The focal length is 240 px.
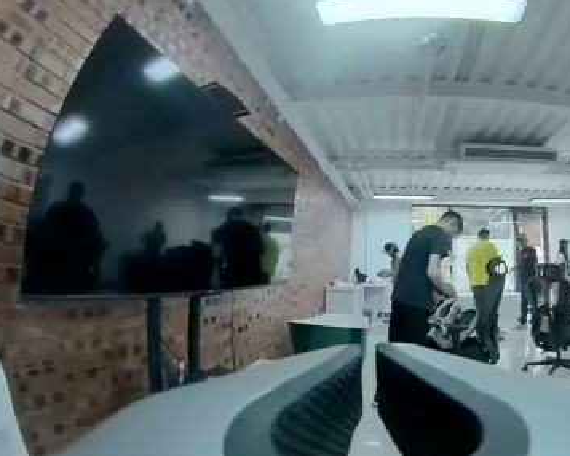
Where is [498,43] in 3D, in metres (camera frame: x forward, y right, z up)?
(1.130, 1.641, 1.606)

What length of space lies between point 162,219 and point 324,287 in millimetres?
3385

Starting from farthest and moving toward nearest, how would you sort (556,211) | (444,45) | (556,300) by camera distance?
(556,211), (556,300), (444,45)

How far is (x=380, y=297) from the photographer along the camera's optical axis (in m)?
5.08

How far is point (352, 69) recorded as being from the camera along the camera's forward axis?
2.07 meters

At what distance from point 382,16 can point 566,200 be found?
5396mm

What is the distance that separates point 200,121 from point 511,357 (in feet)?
12.53

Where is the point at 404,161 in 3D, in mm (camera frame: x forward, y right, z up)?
(3433, 1876, 1092)

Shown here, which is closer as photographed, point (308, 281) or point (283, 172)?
point (283, 172)

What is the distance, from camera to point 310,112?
2.96 metres

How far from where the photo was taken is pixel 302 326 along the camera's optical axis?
2067 mm

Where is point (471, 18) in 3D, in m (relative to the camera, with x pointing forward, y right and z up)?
(0.807, 0.963, 1.261)

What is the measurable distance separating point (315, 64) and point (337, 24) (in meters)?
0.55

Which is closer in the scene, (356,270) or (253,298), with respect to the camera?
(253,298)

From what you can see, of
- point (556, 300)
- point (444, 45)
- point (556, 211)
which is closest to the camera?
point (444, 45)

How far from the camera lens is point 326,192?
150.43 inches

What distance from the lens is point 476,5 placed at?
719mm

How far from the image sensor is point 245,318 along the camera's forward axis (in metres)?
1.98

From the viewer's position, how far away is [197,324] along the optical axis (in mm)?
1143

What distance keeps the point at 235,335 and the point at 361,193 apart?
418.9 cm

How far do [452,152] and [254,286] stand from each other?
3.38 meters

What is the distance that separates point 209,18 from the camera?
4.323 feet

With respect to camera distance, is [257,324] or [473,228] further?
[473,228]
